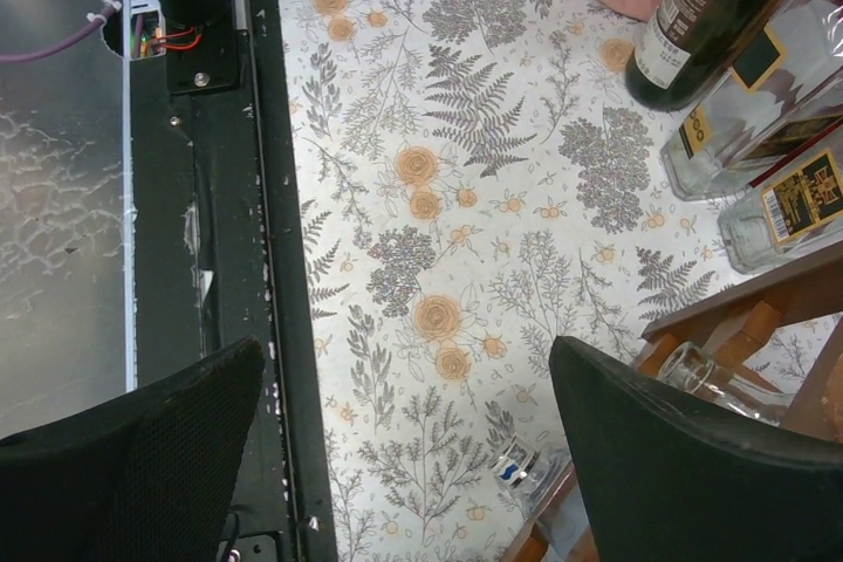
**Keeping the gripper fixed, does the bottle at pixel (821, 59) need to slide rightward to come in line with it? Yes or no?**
No.

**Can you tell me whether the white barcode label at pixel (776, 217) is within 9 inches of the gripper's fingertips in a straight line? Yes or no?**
No.

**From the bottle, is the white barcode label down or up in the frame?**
Down.

